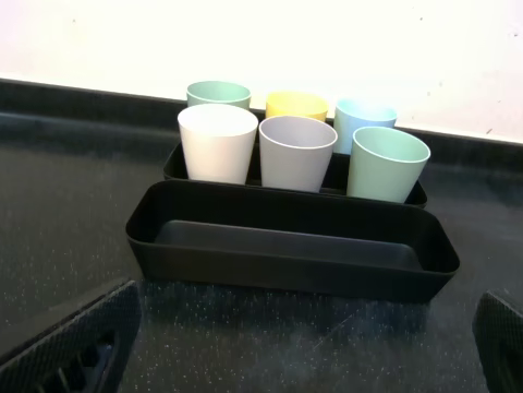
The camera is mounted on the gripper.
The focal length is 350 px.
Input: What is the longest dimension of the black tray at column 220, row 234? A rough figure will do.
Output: 27 cm
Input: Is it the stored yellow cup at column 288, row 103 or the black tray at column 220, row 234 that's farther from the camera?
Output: The stored yellow cup
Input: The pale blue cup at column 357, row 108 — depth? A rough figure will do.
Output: 46 cm
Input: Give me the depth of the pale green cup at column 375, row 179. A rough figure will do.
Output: 35 cm
